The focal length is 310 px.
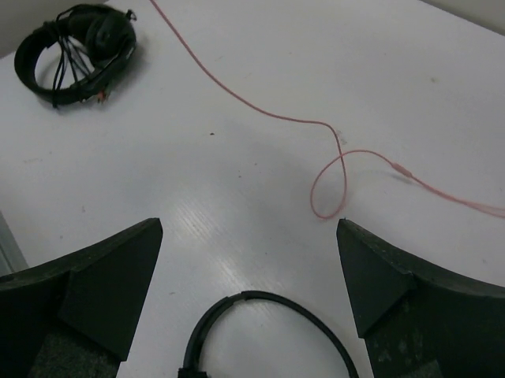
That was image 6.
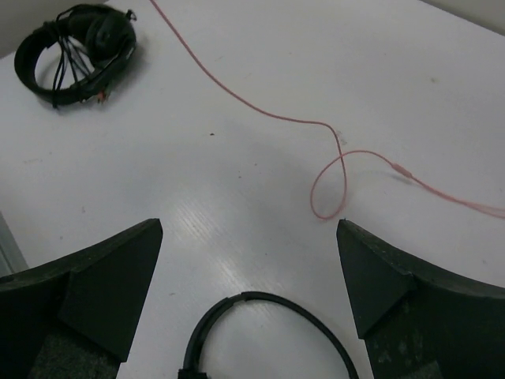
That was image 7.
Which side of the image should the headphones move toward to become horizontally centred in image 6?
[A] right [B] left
A
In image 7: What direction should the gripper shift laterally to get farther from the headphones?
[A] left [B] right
B
